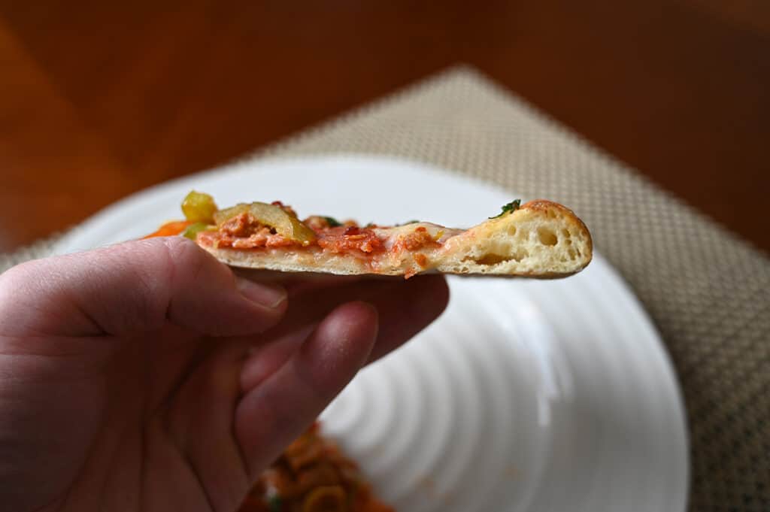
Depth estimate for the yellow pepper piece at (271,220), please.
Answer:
21.7 cm
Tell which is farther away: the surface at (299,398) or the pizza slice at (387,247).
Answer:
The surface at (299,398)
